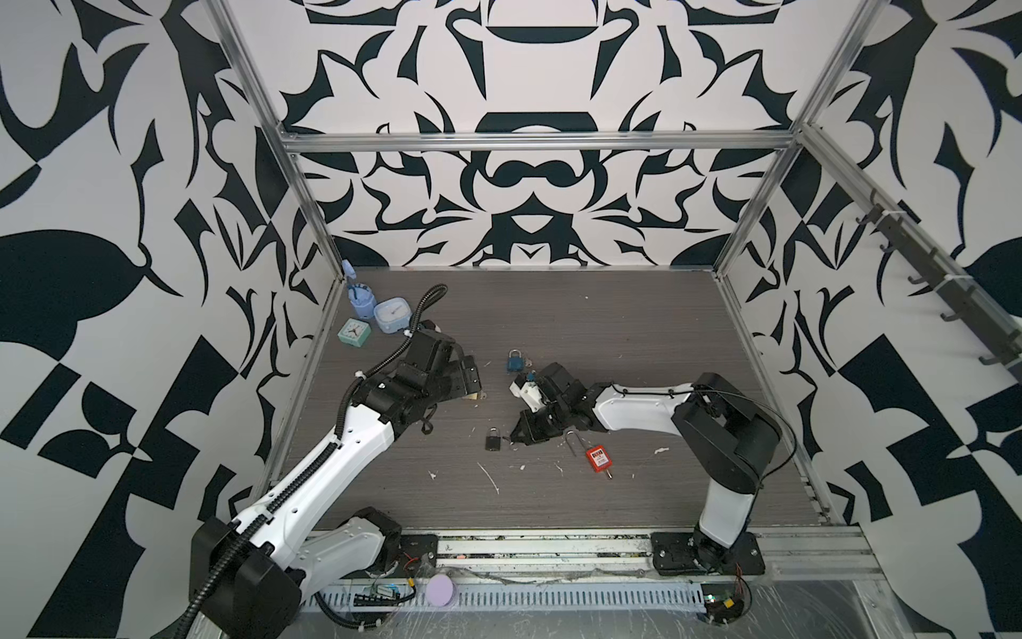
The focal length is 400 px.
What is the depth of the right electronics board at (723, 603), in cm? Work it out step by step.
Actual size ~ 6.8 cm
Opposite edges: (703, 603), (743, 603)
Apparent size = 743 - 703 = 40 px
Depth = focal length * actual size / apparent size = 400 * 6.8 / 40 = 68.0 cm
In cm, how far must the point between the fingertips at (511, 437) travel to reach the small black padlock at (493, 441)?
4.0
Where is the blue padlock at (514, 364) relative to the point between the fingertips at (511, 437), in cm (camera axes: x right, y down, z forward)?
0.9, -14.5, 12.9
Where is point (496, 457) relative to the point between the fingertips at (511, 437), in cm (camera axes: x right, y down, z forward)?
-3.1, 4.0, -0.8
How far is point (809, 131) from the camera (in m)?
0.905
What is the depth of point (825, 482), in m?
0.880
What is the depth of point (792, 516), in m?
0.828
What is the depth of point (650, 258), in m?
1.281
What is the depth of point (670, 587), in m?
0.729
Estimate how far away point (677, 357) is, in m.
1.048
